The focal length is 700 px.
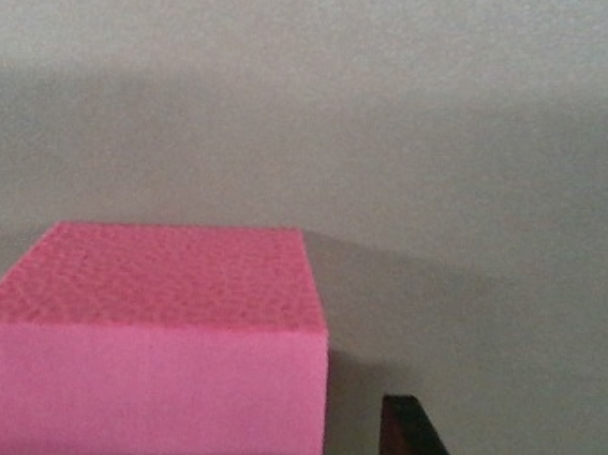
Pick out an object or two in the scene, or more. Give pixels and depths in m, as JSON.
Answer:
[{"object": "crimson-pink cube", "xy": [147, 341], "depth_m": 0.110}]

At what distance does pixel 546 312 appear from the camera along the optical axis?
0.17 m

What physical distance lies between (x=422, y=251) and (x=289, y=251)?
36 mm

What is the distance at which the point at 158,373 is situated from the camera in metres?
0.11

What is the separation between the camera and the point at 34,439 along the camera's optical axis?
0.374ft

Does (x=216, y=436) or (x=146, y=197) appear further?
(x=146, y=197)

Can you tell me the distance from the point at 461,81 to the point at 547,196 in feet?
0.11

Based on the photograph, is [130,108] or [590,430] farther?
[590,430]

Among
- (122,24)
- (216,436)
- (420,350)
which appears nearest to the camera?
(216,436)

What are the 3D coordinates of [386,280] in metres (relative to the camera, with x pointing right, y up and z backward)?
(0.019, -0.012, -0.170)

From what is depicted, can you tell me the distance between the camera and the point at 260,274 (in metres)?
0.13

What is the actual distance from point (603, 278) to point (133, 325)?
11.5cm

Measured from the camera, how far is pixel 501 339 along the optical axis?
0.577ft

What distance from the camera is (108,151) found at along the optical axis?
6.17 inches

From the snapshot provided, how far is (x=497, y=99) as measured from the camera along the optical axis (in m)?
0.16

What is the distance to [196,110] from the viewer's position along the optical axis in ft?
0.51

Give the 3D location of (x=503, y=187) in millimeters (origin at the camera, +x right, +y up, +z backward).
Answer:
(45, 10, -165)

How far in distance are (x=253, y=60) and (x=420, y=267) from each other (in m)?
0.06
